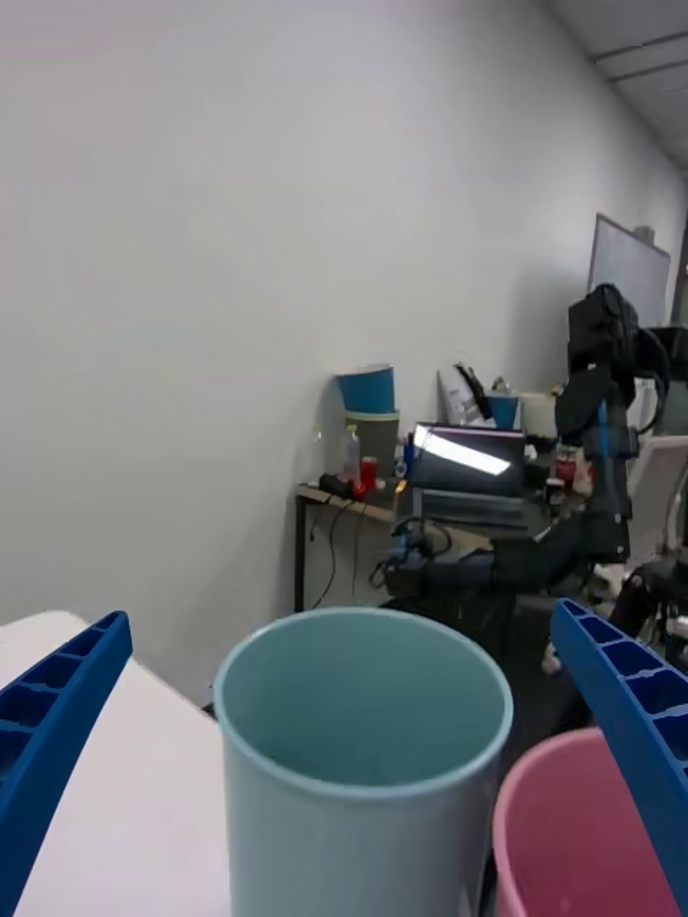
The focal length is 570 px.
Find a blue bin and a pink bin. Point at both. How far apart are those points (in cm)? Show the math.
Blue bin: at (357, 761), depth ≈ 40.8 cm
Pink bin: at (575, 833), depth ≈ 27.9 cm
Offset in the image plane ≈ 11.0 cm
Depth offset = 40.8 - 27.9 = 12.9 cm
Distance = √(offset in the image plane² + depth offset²) = √(11.0² + 12.9²) = 17.0 cm
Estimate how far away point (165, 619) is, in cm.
159.9
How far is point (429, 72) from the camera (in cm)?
207.9
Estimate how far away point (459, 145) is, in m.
2.302
